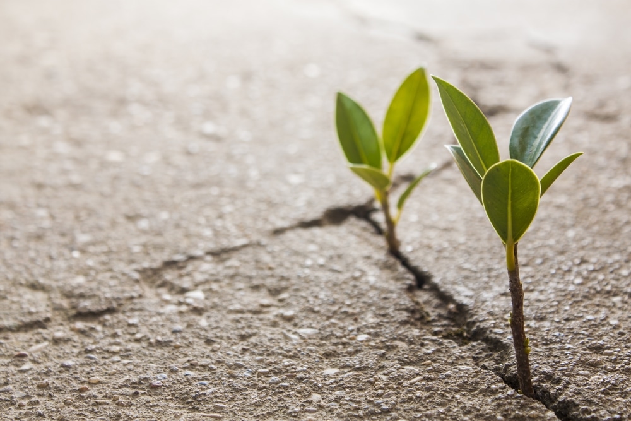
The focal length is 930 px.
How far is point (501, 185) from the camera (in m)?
0.298
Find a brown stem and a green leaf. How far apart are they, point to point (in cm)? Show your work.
Brown stem: at (519, 330), depth ≈ 32.5 cm
Green leaf: at (469, 127), depth ≈ 31.5 cm
Difference in the image plane ≈ 7.3 cm
Depth difference = 32.5 - 31.5 = 1.0 cm
Straight-line distance = √(difference in the image plane² + depth difference²) = √(7.3² + 1.0²) = 7.4 cm
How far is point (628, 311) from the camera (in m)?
0.370
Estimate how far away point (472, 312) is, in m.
0.378
